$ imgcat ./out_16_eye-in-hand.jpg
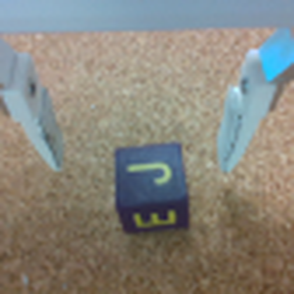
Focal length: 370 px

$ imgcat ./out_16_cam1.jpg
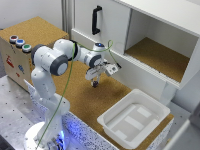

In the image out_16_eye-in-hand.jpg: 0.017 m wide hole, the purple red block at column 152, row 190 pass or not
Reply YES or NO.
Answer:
NO.
